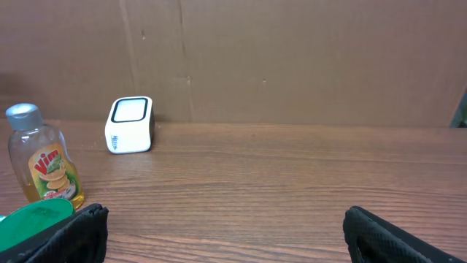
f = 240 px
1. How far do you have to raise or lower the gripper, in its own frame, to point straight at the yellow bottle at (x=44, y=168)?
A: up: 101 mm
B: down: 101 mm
B
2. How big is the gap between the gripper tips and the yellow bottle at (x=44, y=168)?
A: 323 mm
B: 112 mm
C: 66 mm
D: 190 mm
A
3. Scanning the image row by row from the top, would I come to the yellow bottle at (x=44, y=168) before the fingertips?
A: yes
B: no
A
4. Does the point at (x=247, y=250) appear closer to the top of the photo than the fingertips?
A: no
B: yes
A
